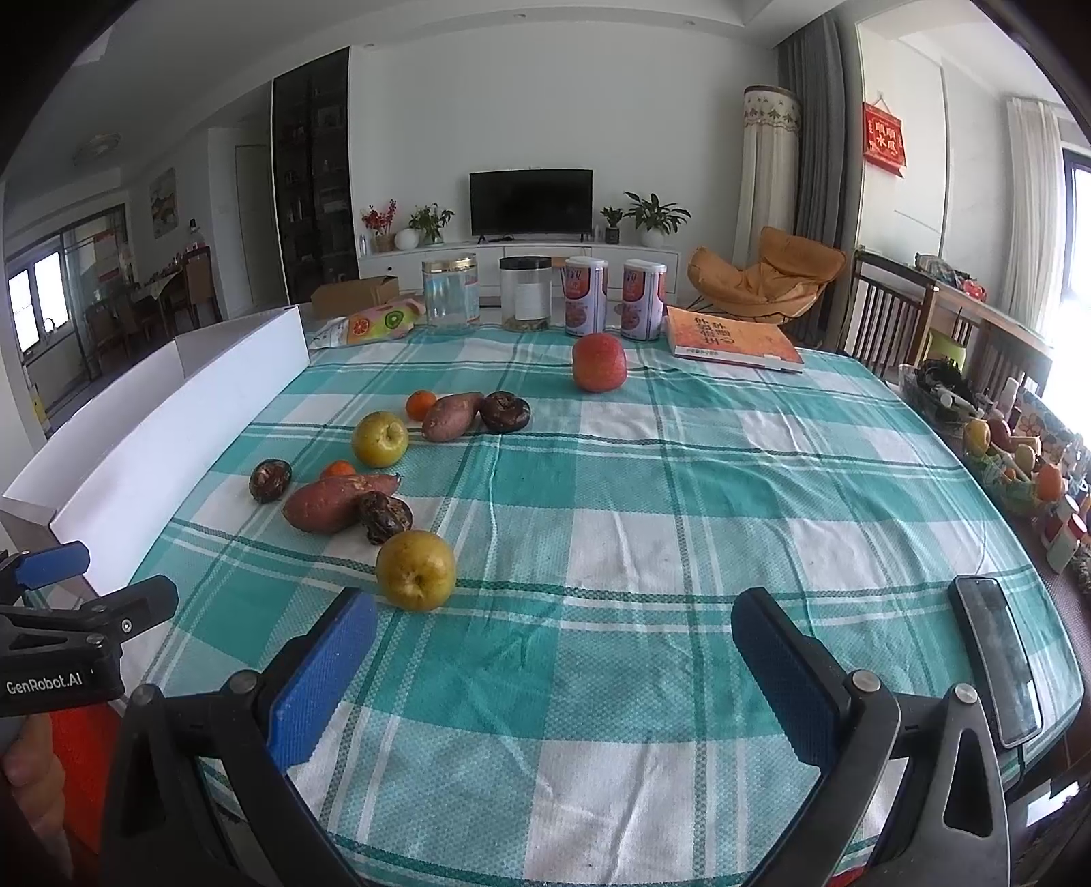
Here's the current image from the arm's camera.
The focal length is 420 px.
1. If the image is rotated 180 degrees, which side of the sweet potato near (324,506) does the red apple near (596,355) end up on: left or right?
Left.
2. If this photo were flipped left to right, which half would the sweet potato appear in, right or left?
Right.
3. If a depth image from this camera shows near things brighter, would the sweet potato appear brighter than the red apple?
Yes.
